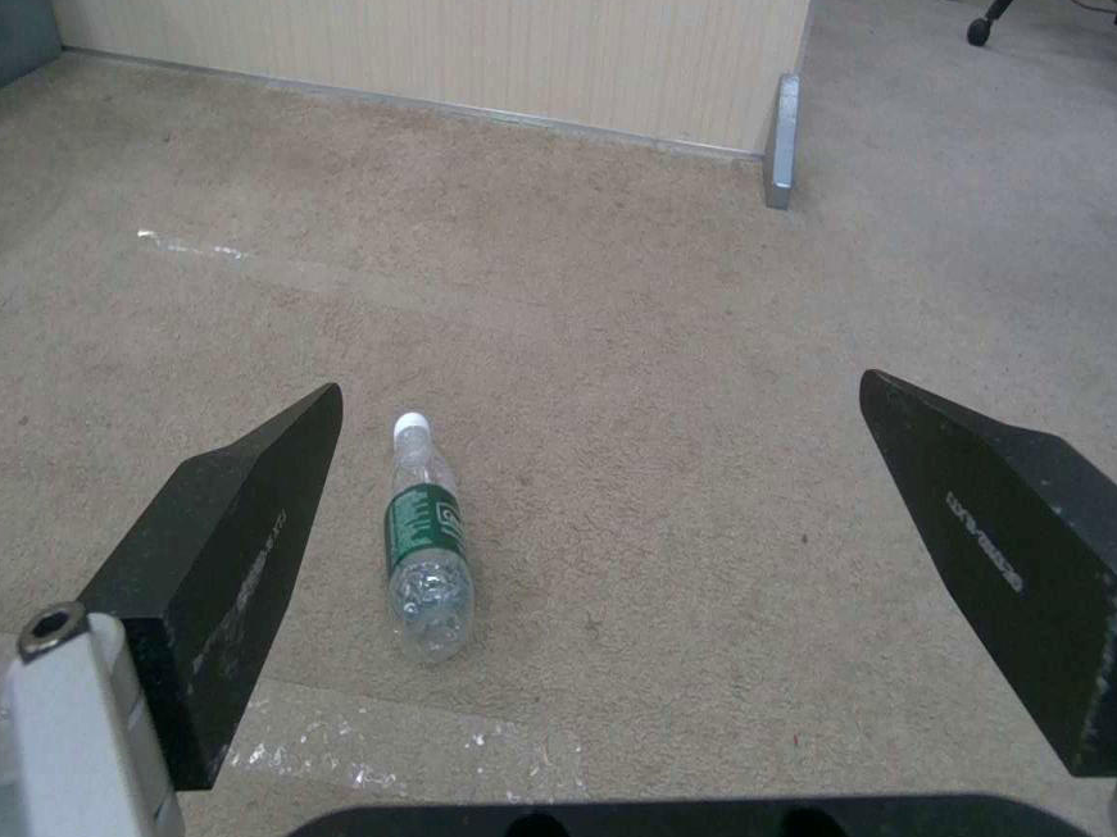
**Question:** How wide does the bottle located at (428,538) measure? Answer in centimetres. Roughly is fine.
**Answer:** 6 cm

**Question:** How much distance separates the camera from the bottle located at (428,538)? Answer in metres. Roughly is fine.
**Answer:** 0.45 m

